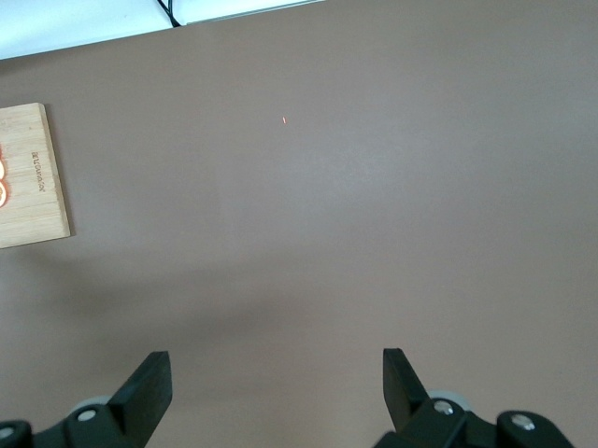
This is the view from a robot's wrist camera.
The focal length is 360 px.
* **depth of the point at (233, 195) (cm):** 64.1
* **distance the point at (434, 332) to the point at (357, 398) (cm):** 18.2
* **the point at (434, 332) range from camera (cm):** 64.8
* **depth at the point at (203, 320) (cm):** 64.9
